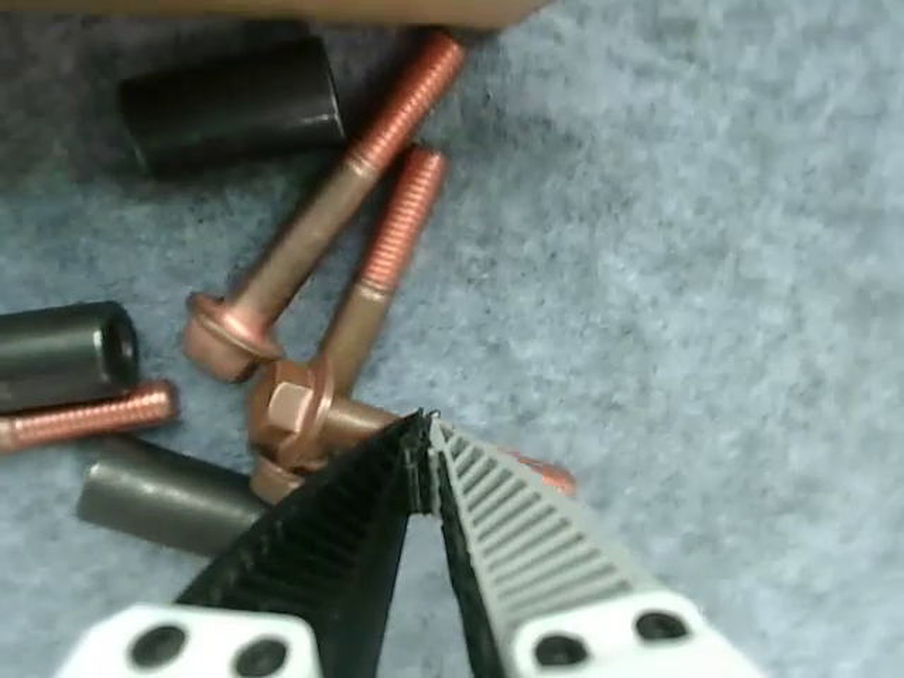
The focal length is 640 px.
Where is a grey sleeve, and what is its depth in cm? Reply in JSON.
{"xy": [157, 495], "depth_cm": 12.8}
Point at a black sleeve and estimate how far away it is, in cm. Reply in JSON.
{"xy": [64, 355], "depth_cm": 11.3}
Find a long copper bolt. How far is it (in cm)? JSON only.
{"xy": [318, 228], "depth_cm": 12.0}
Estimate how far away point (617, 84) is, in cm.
12.8
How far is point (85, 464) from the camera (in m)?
0.134
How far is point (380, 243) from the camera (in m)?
0.124
